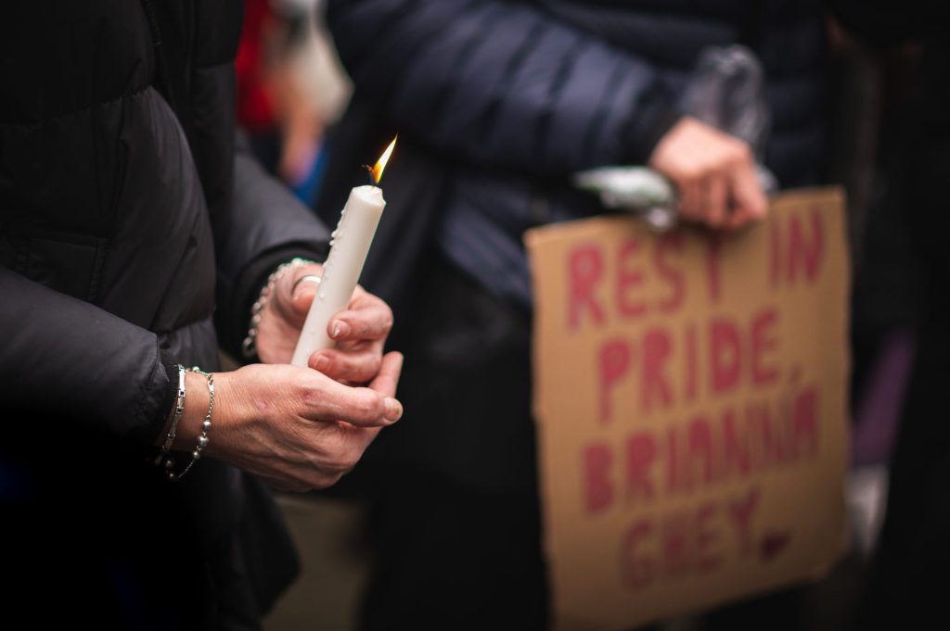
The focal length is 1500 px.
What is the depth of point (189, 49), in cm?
95.8
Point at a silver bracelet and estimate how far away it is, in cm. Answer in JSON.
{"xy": [203, 430], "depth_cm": 89.8}
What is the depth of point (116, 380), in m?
0.856
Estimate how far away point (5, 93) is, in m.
0.843
